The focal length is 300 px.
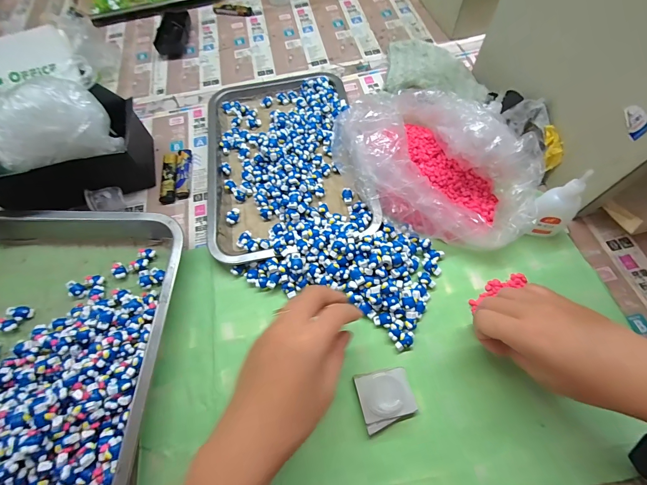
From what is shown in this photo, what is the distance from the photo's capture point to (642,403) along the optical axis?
19.8 cm

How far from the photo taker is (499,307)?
260mm

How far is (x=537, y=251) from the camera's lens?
34.0 cm

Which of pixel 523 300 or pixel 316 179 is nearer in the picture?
pixel 523 300

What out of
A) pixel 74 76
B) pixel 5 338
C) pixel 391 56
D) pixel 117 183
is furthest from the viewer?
pixel 391 56

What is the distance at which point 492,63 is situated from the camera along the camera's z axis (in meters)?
0.443

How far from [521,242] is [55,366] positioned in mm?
510

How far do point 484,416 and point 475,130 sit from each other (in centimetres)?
28.0

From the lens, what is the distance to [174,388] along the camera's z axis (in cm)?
30.3

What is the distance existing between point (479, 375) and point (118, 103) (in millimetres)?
533

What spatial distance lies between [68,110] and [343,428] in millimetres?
415

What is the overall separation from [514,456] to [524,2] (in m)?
0.503

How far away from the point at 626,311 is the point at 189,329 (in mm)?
458

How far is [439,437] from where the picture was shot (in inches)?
10.56

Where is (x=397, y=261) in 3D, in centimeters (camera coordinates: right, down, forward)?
(7.8, 2.1, 31.7)

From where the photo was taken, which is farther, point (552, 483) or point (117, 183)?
point (117, 183)

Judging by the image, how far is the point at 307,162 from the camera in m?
0.406

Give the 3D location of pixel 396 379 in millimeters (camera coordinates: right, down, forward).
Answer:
(68, 128, 280)

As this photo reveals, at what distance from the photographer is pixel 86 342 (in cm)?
30.6

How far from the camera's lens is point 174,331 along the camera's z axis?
32.2 cm

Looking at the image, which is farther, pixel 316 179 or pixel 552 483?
pixel 316 179

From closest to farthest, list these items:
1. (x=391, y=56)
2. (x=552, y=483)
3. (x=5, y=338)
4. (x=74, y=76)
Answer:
(x=552, y=483)
(x=5, y=338)
(x=74, y=76)
(x=391, y=56)

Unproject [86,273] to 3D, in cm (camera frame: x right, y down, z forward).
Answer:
(-28.0, 3.7, 35.4)
